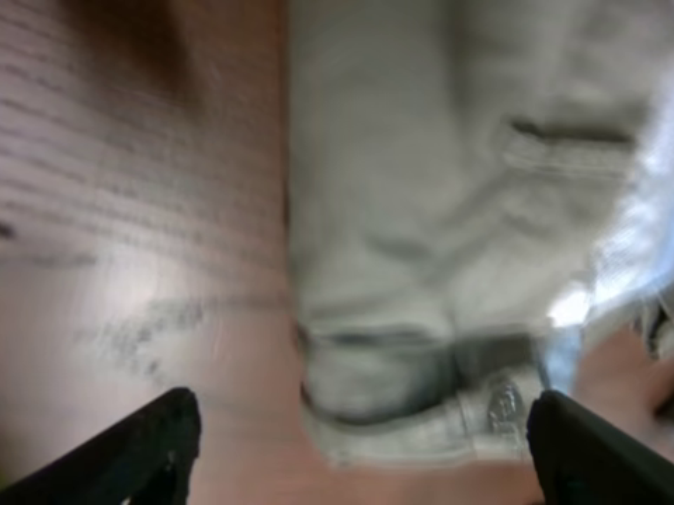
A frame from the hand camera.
### How far off is the spot at (40,348) from whoever took this picture (cm)? Number only.
16

### Depth of the spot at (104,176) from the viewer (cm)? Number only.
14

### depth of the spot at (438,459)
Give it in cm. Number only.
18

